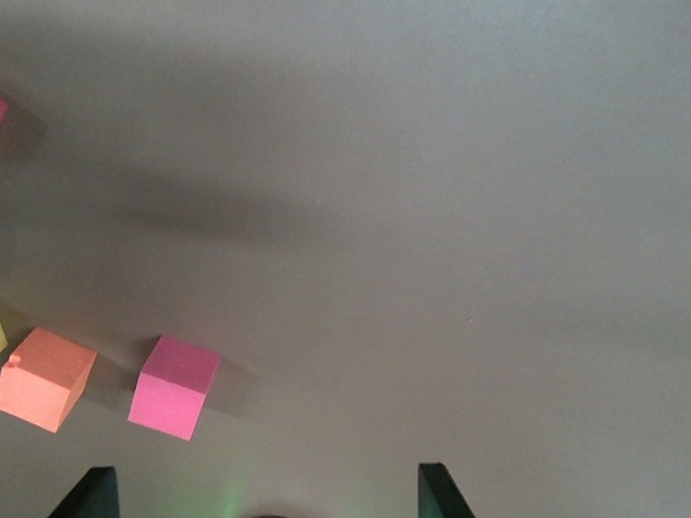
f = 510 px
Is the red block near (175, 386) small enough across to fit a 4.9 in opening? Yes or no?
Yes
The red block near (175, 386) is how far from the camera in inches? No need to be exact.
17 in
